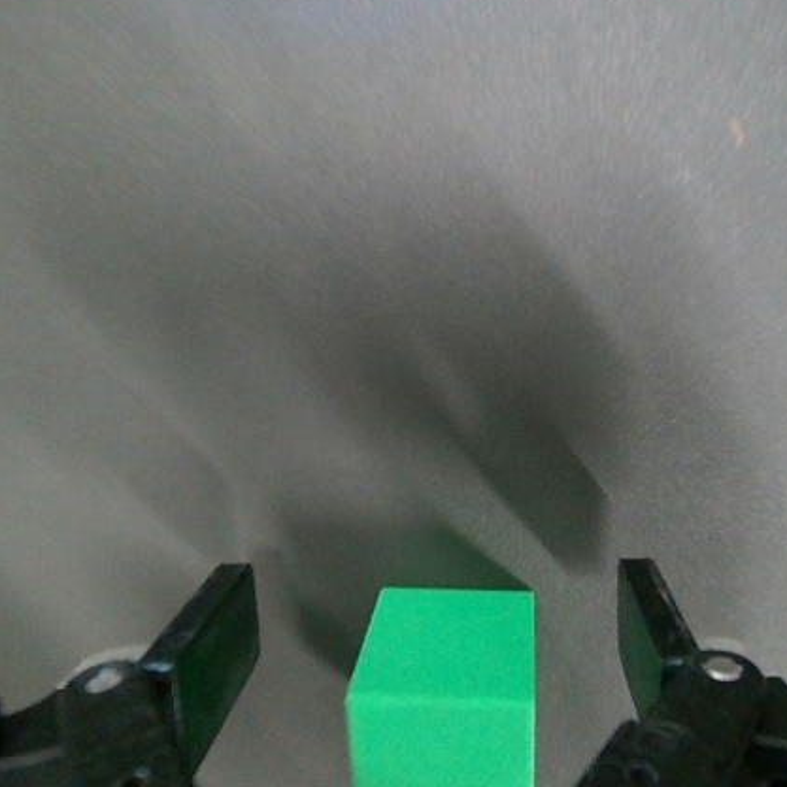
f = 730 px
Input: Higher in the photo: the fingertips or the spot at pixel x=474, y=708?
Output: the fingertips
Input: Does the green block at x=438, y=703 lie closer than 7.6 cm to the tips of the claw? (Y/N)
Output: Y
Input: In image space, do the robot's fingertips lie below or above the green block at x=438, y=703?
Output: above
